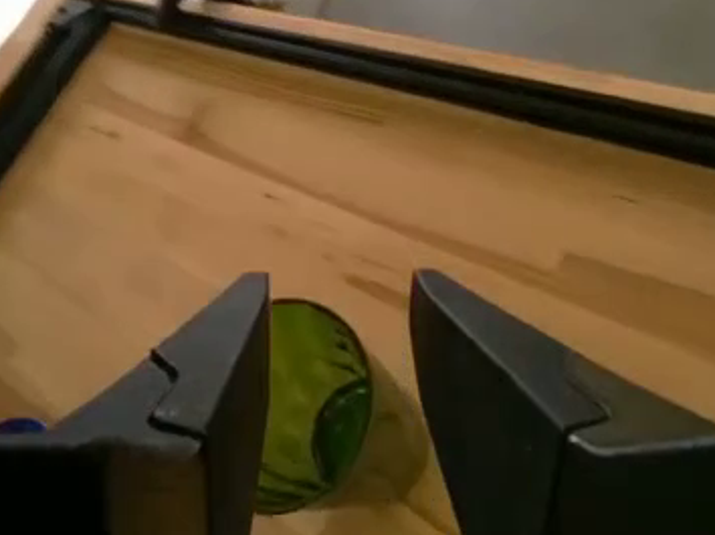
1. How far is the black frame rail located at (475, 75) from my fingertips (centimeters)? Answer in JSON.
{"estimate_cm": 35.1}
